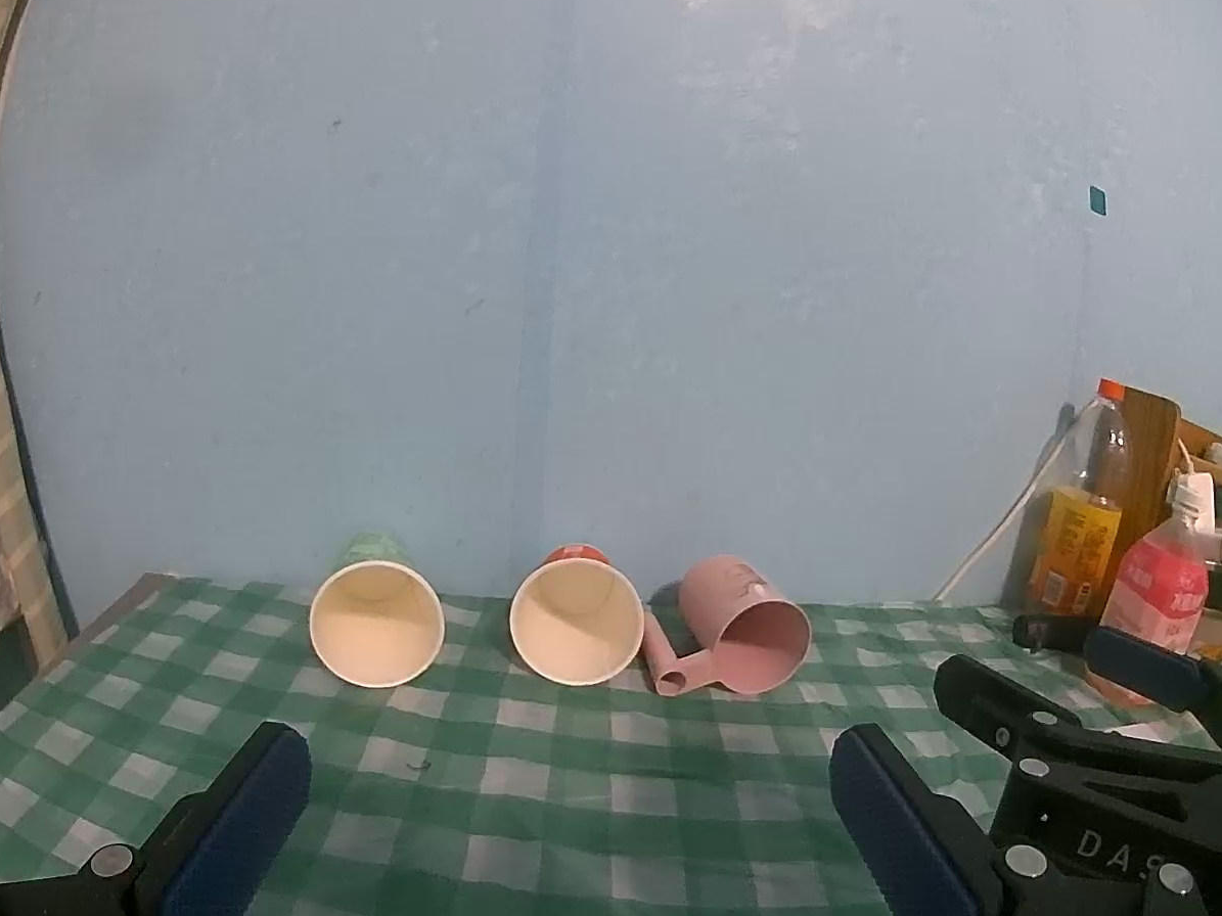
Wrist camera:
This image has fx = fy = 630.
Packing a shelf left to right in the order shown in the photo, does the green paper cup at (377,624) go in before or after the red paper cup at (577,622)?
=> before
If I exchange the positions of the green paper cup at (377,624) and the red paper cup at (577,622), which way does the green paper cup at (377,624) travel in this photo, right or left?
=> right
